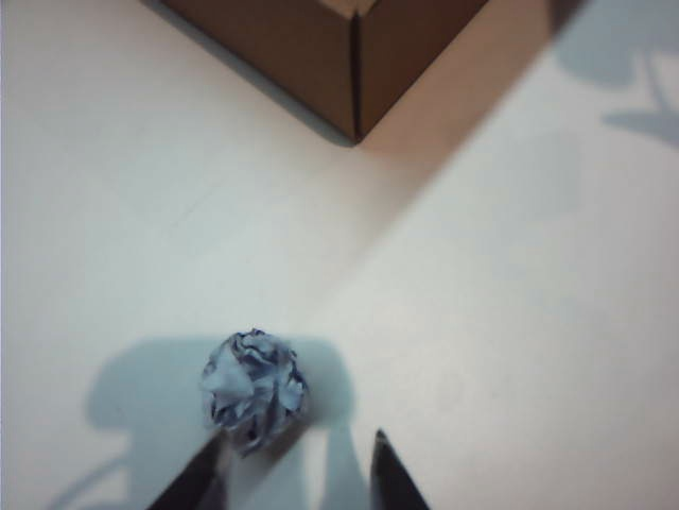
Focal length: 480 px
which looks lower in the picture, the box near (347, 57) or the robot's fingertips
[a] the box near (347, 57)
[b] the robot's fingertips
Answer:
b
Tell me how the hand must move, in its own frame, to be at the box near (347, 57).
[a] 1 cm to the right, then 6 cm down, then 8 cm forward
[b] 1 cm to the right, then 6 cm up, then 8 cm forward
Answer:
b
